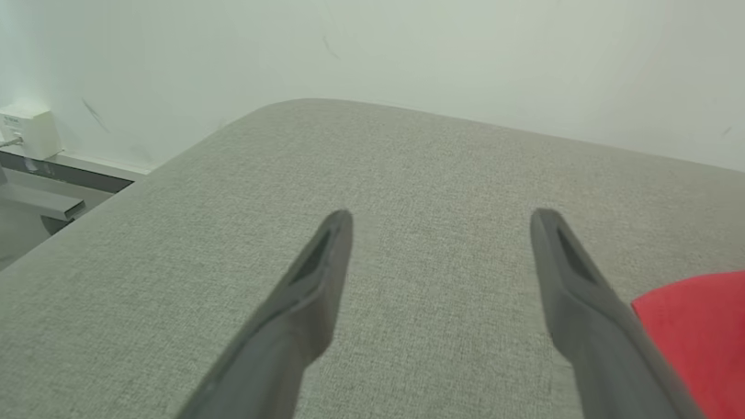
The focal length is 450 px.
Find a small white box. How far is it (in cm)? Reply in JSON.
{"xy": [25, 118], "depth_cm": 80.1}
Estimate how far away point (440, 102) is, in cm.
66.4
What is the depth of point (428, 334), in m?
0.242
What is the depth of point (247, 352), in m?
0.070
